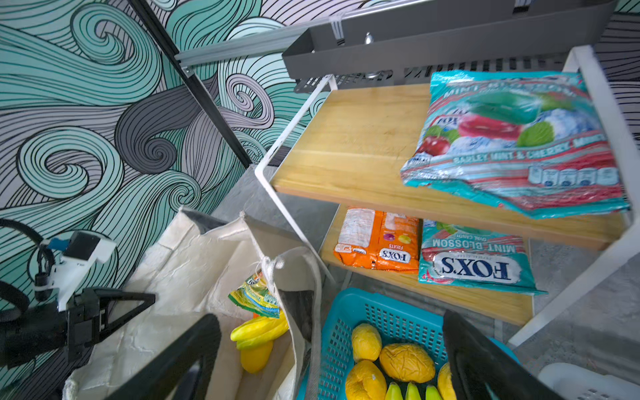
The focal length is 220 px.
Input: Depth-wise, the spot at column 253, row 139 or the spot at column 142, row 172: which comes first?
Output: the spot at column 142, row 172
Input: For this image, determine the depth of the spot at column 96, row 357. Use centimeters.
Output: 30.9 centimeters
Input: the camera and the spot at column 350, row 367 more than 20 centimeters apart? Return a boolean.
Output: true
